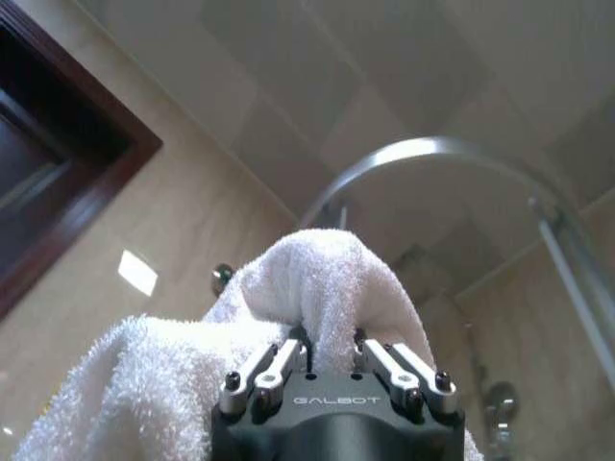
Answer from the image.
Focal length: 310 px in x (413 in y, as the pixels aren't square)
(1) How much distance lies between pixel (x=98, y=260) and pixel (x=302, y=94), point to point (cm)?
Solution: Approximately 84.1 cm.
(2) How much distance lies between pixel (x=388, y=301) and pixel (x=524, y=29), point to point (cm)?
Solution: Approximately 116.5 cm.
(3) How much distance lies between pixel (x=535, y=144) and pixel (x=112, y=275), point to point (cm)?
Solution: Approximately 150.9 cm.
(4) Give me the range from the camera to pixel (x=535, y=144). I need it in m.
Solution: I'd say 1.165 m.
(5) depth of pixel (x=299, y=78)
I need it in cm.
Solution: 122.7 cm from the camera.
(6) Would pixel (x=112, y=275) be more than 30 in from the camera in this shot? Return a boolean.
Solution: true
